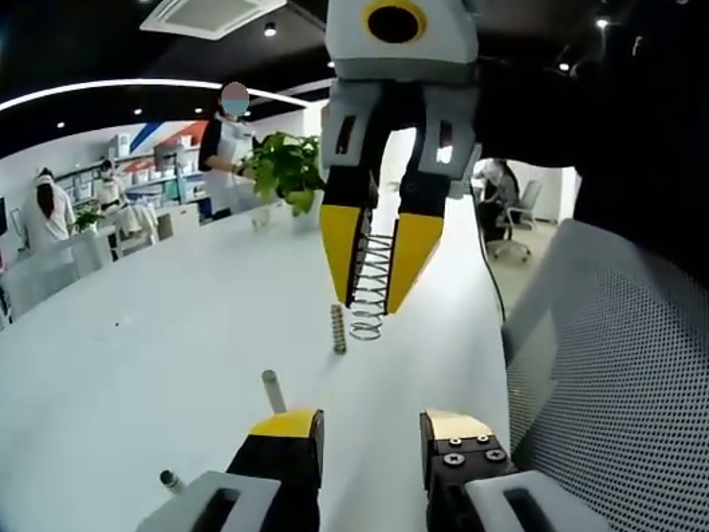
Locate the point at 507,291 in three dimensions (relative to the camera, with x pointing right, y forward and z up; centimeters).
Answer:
(113.3, 188.2, -17.3)

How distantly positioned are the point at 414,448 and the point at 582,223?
0.894ft

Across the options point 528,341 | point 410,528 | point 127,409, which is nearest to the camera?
point 410,528

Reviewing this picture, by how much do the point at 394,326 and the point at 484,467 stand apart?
29.0 centimetres

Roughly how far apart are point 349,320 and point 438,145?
0.27m

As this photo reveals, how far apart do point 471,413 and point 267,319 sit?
0.28 meters

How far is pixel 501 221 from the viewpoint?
2.85 meters

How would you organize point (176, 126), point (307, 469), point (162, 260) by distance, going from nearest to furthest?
point (307, 469) < point (162, 260) < point (176, 126)

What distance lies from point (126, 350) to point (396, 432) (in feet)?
1.19

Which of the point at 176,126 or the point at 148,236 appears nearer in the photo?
the point at 148,236

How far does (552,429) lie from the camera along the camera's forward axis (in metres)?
0.16

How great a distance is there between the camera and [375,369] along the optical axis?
27.5 cm

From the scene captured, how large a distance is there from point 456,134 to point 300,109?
5.62 metres

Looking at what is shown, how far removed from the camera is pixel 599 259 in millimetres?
183

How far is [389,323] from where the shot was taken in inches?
14.10

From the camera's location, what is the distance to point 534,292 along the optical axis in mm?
291

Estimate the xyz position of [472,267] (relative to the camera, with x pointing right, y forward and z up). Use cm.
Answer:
(23.8, 53.9, 0.0)

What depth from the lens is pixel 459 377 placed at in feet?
0.84

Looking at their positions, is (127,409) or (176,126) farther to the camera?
(176,126)

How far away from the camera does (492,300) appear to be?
0.41 metres

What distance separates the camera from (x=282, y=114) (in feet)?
16.02

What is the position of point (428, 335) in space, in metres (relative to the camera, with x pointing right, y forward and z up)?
(0.090, 0.329, -0.084)

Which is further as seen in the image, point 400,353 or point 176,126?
point 176,126
